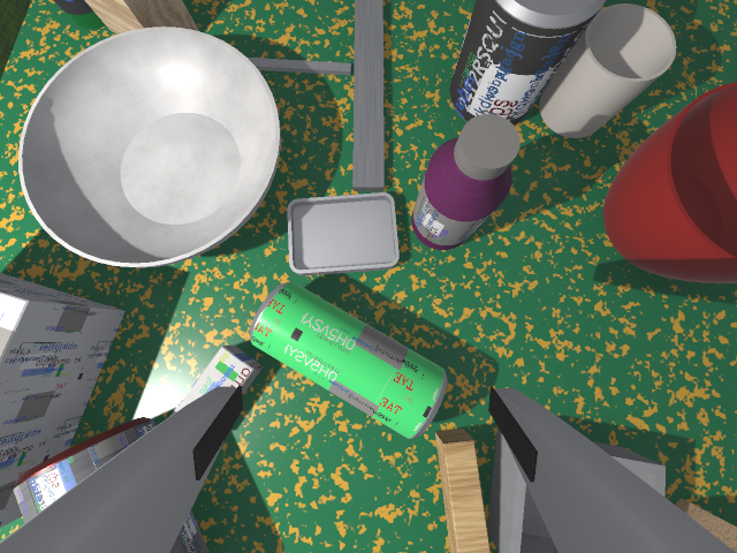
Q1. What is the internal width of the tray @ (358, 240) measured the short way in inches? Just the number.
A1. 2

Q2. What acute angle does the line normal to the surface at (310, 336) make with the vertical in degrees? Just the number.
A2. 1

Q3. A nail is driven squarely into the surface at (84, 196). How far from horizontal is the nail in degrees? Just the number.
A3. 53

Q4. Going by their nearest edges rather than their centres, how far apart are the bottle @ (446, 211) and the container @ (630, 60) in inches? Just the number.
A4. 4

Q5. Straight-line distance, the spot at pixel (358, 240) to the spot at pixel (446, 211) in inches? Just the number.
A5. 4

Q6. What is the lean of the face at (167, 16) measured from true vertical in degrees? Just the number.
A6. 0

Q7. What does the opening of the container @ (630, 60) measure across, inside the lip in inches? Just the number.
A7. 2

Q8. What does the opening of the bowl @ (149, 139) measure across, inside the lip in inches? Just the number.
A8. 7

